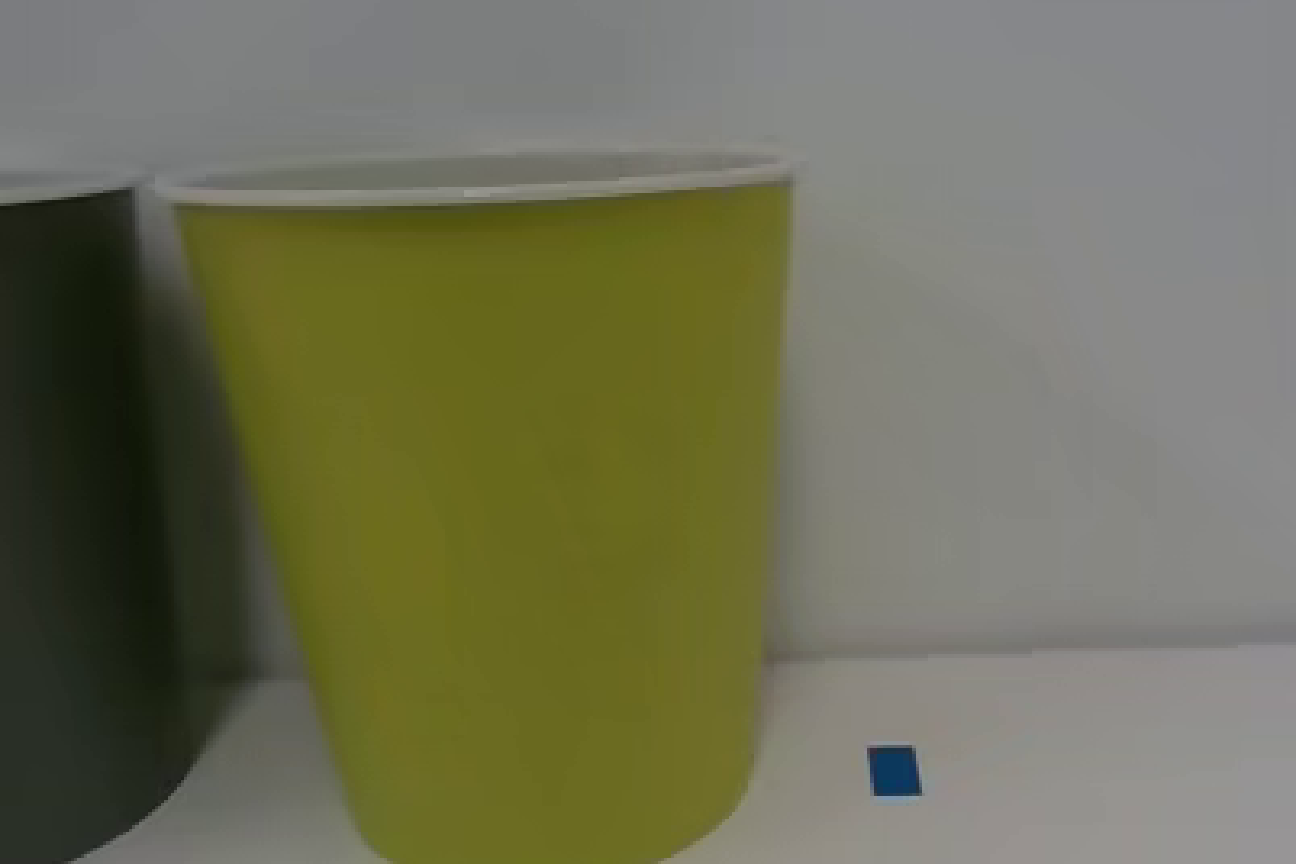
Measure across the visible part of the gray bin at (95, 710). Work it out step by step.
Physical size ≈ 23.3 cm
Opposite edges: (96, 182), (96, 843)
Apparent size = 843 - 182 = 661 px
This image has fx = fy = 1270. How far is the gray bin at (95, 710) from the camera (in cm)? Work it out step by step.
Depth = focal length × physical size / apparent size = 1270 × 23.3 / 661 = 44.8 cm
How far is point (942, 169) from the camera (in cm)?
51.3
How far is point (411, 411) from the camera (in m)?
0.351
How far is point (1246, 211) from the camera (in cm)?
52.4
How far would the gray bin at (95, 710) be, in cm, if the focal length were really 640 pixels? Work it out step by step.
Depth = focal length × physical size / apparent size = 640 × 23.3 / 661 = 22.6 cm
